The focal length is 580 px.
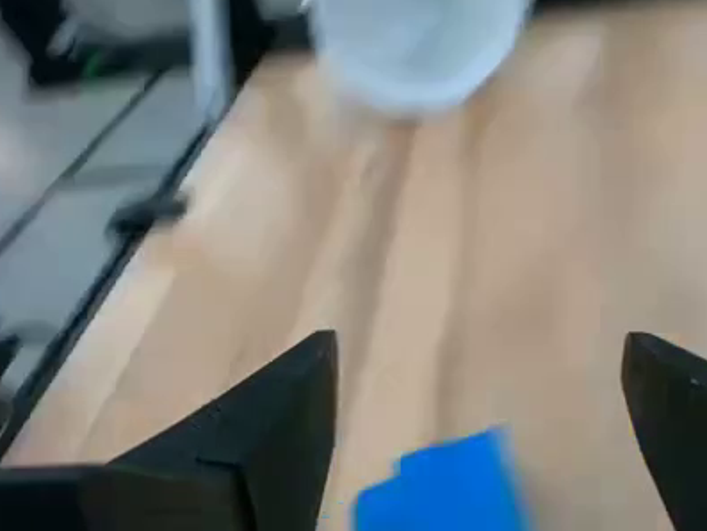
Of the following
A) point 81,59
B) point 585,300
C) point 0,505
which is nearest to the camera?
point 0,505

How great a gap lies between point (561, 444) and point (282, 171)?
28.8cm

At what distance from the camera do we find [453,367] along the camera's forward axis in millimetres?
265

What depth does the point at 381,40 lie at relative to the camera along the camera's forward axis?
1.449 feet

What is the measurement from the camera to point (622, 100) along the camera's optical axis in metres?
0.37

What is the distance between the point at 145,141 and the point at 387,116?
22.4 cm

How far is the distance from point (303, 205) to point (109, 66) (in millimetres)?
389

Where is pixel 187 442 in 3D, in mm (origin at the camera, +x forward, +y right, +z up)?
(67, -18, -20)

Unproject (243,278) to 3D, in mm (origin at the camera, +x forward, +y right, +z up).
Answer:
(360, -65, -8)

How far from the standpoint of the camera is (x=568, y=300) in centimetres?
27.0

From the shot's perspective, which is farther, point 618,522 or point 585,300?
point 585,300

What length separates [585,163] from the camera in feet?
1.11

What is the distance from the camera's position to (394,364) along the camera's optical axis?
277 mm

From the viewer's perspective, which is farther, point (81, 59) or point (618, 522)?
point (81, 59)

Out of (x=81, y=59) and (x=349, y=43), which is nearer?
(x=349, y=43)

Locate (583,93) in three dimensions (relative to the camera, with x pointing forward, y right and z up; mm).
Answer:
(392, 164, 123)

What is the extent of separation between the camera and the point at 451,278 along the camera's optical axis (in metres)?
0.31

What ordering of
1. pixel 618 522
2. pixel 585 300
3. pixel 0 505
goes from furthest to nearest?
1. pixel 585 300
2. pixel 618 522
3. pixel 0 505

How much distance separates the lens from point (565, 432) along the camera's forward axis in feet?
0.74

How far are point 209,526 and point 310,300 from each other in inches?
10.62

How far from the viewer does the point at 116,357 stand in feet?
1.13

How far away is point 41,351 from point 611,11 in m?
0.50

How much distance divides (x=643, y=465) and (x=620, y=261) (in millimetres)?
110
